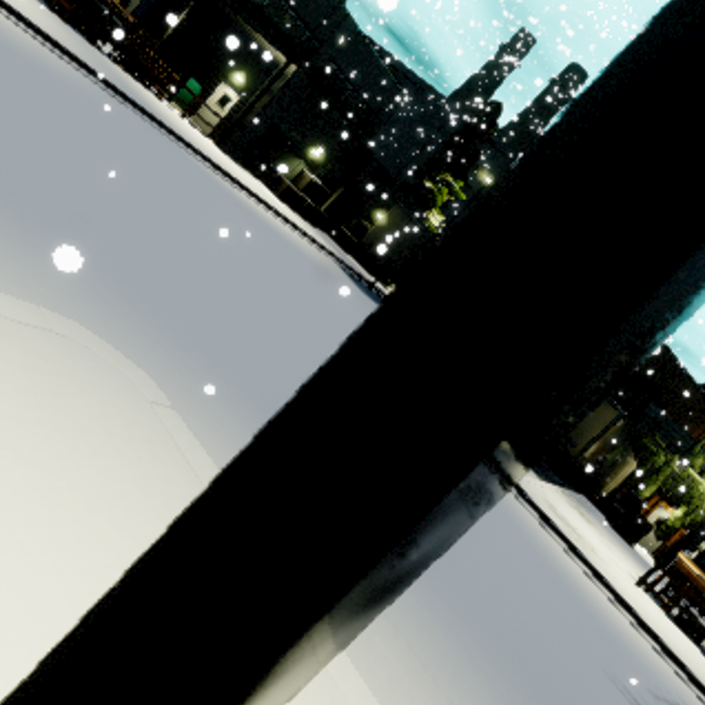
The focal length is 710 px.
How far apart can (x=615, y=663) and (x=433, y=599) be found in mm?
6634

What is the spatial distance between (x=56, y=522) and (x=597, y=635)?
41.7ft

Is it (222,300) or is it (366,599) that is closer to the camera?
(366,599)

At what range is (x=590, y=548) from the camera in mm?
21158

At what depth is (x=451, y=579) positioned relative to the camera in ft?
32.3

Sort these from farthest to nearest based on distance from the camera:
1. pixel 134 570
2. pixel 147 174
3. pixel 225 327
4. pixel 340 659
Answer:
pixel 147 174
pixel 225 327
pixel 340 659
pixel 134 570

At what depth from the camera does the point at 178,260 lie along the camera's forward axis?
12503 millimetres

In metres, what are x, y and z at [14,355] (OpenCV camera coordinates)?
(-2.53, 0.03, 5.42)

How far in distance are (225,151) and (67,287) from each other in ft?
85.1

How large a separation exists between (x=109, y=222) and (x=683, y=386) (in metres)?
37.8

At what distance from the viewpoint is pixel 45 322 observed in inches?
243

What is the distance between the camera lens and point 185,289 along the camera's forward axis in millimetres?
11395

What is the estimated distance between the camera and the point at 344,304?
24.9 metres

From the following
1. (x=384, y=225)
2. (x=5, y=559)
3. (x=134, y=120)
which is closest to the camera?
(x=5, y=559)

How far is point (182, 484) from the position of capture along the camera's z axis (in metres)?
5.75

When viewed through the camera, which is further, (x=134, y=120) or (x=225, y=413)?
(x=134, y=120)

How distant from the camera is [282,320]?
49.5 feet

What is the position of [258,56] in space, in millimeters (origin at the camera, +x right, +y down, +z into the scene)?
(-4285, -13575, 33123)

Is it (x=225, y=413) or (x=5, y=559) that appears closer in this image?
(x=5, y=559)

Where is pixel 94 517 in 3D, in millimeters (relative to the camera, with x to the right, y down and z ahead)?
(-1639, 1054, 4551)

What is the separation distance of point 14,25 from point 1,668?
19.9 meters

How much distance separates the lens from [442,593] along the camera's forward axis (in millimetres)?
9168

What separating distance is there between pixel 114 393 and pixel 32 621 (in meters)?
2.79
